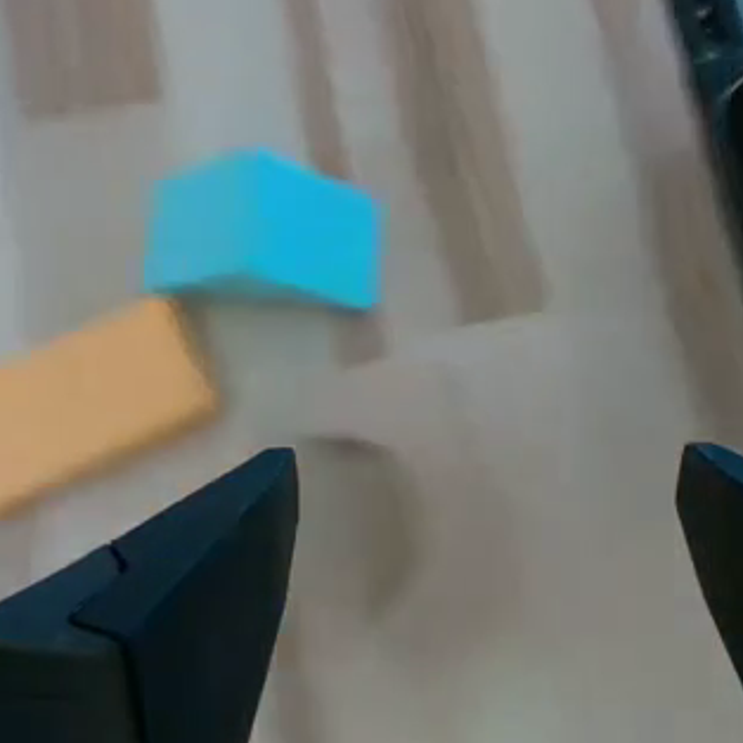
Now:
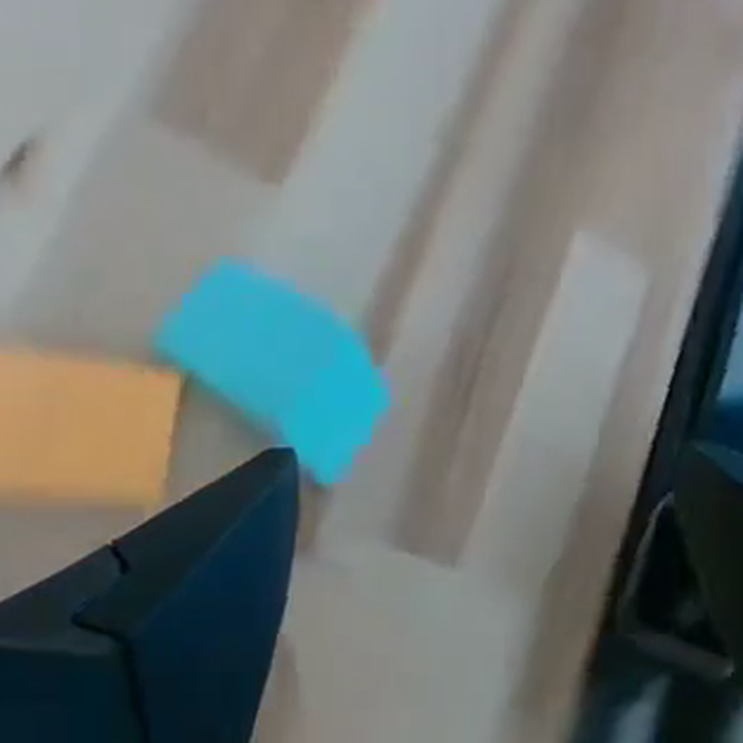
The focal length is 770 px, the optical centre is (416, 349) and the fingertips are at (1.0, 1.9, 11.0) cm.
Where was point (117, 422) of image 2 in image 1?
[135, 362]
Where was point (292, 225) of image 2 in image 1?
[200, 120]
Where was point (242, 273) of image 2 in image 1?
[183, 182]
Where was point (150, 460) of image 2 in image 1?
[182, 377]
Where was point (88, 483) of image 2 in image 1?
[144, 421]
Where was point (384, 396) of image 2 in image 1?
[370, 202]
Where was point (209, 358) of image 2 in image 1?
[198, 266]
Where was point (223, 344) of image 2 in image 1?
[204, 247]
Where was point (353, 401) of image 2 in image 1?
[345, 223]
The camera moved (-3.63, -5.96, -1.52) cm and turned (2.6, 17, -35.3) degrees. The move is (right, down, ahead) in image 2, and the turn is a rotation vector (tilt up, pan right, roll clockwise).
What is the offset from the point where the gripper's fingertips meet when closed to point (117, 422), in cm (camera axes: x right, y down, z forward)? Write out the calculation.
Same point in image 1: (135, 362)
Lens distortion: small
Without the rotation = (135, 362) rotated by (-2.6, -17, 35.3) degrees = (-104, 132)
Disparity in y = 132 − 422 = -290 px
Pixels from centre = 132 − 349 = -217 px
Depth = (focal length × move down − pixels from centre × move ahead) / disparity = (770 × (-5.96) − (-217) × (-1.52)) / (-290) = (-4589.2 − 329.84) / (-290) = -4919.04 / (-290) = 17.0 cm
Right of the camera = (x − centre x) × depth / focal length = (117 − 416) × 17.0 / 770 = -6.6 cm
Down from the camera = (y − centre y) × depth / focal length = (422 − 349) × 17.0 / 770 = 1.6 cm
Offset = (right, down, depth) − fingertips = (-6.6, 1.6, 17.0) − (1.0, 1.9, 11.0) = (-7.6, -0.3, 6.0) cm
Is that point where the fingertips would close? no
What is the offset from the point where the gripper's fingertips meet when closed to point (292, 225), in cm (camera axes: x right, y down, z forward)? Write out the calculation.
Same point in image 1: (200, 120)
Lens distortion: small
Without the rotation = (200, 120) rotated by (-2.6, -17, 35.3) degrees = (134, -27)
Disparity in y = -27 − 225 = -252 px
Pixels from centre = -27 − 349 = -376 px
Depth = (focal length × move down − pixels from centre × move ahead) / disparity = (770 × (-5.96) − (-376) × (-1.52)) / (-252) = (-4589.2 − 571.52) / (-252) = -5160.72 / (-252) = 20.5 cm
Right of the camera = (x − centre x) × depth / focal length = (292 − 416) × 20.5 / 770 = -3.3 cm
Down from the camera = (y − centre y) × depth / focal length = (225 − 349) × 20.5 / 770 = -3.3 cm
Offset = (right, down, depth) − fingertips = (-3.3, -3.3, 20.5) − (1.0, 1.9, 11.0) = (-4.3, -5.2, 9.5) cm
Is that point where the fingertips would close? no
